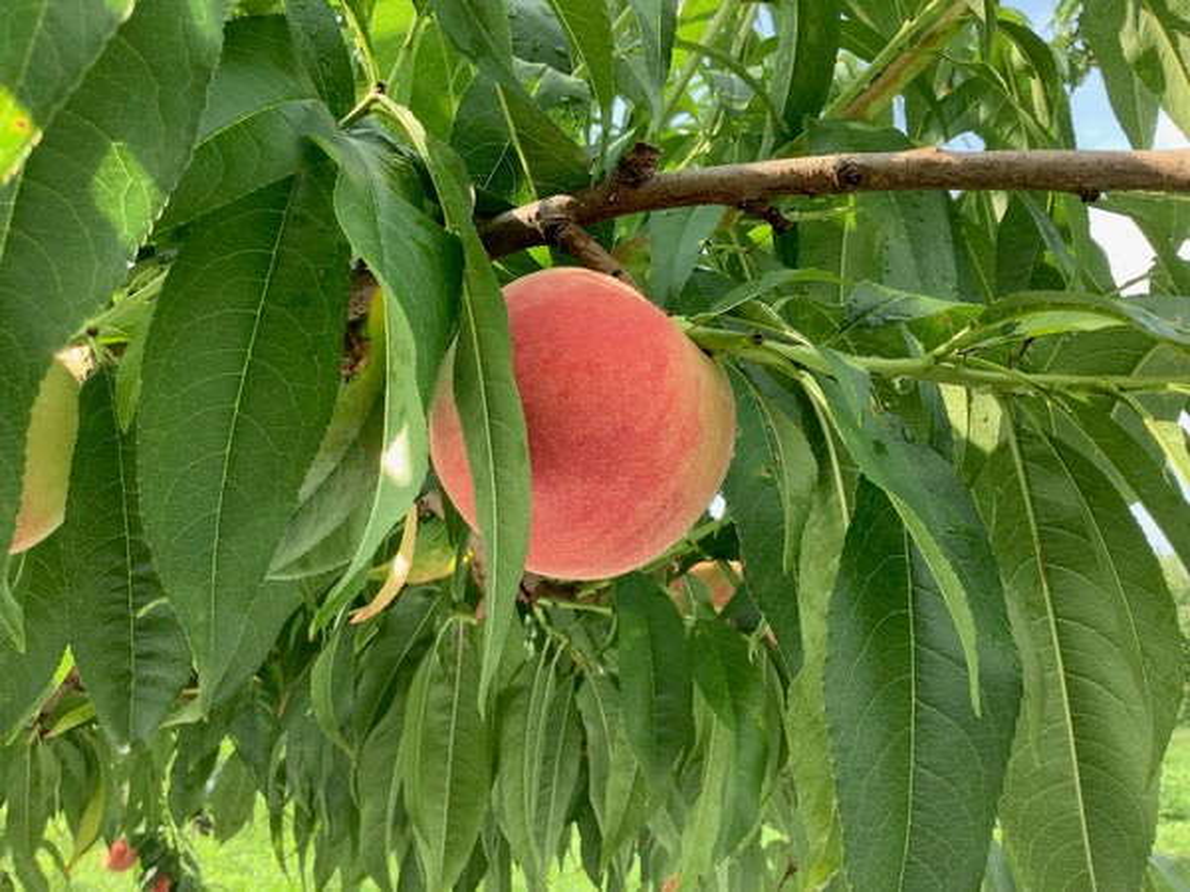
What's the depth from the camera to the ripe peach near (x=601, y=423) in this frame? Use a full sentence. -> The ripe peach near (x=601, y=423) has a depth from the camera of 46.5 cm.
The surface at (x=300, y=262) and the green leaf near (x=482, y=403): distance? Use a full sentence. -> The segment joining the surface at (x=300, y=262) and the green leaf near (x=482, y=403) has a length of 5.8 cm.
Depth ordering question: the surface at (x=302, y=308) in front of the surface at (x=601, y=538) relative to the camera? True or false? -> true
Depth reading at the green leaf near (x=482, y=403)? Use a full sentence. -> The camera sees the green leaf near (x=482, y=403) at a depth of 40.3 cm.
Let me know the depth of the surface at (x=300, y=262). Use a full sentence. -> Looking through the camera, the surface at (x=300, y=262) is about 42.4 cm away.
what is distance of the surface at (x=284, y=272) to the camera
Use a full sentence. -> The camera is separated from the surface at (x=284, y=272) by 42.3 cm.
